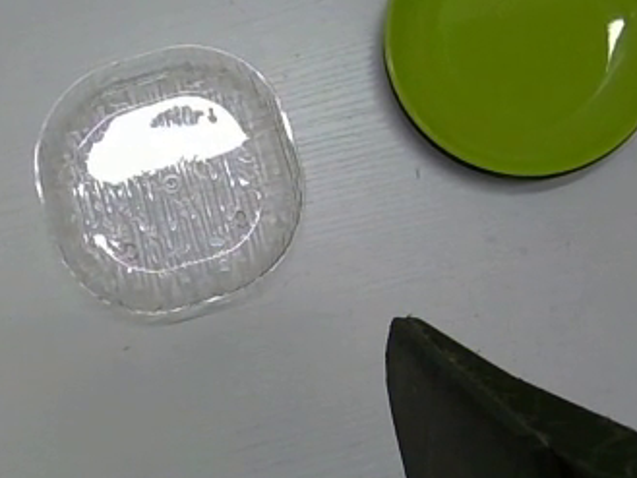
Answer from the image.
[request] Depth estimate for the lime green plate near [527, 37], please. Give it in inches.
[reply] 17.5
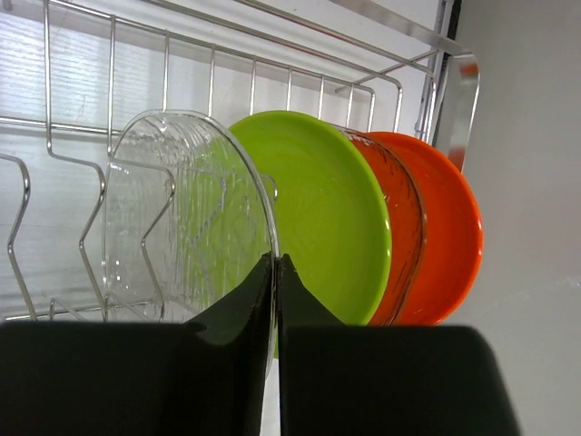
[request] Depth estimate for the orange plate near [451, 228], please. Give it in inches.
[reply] 9.2
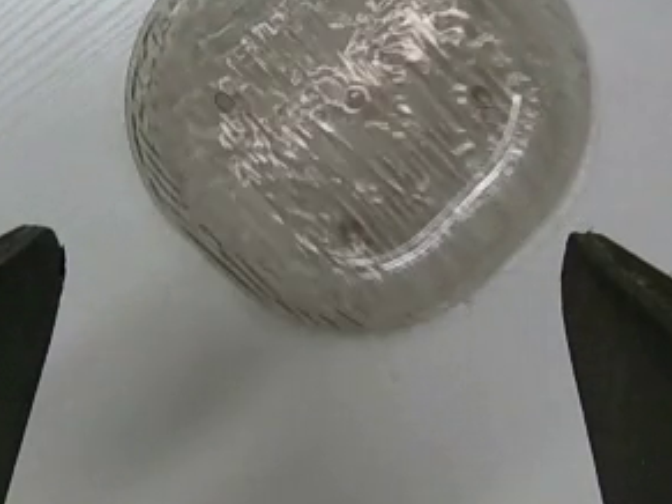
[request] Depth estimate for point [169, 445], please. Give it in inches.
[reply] 12.9
